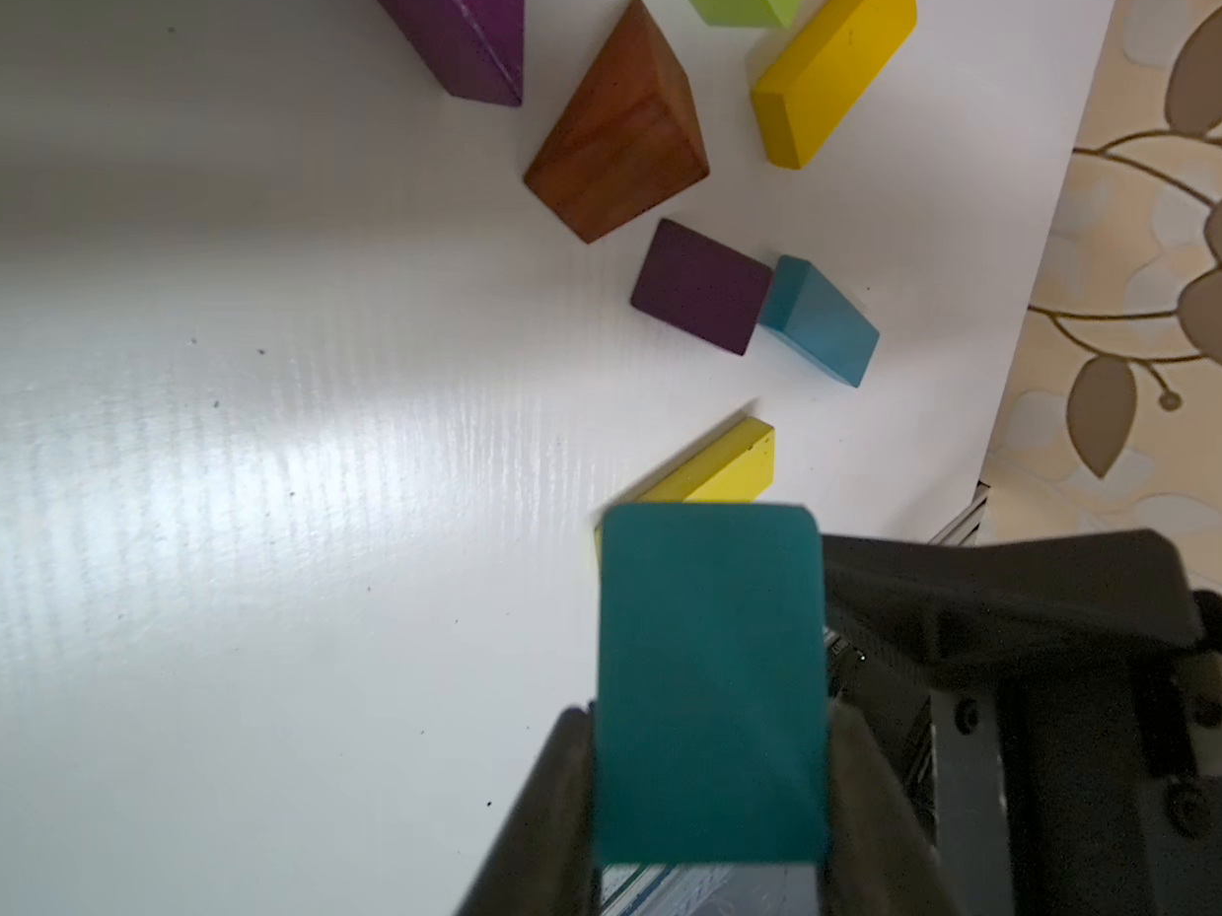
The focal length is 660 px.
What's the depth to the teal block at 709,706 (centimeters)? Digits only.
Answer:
7.9
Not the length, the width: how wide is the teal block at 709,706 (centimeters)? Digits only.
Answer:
2.8
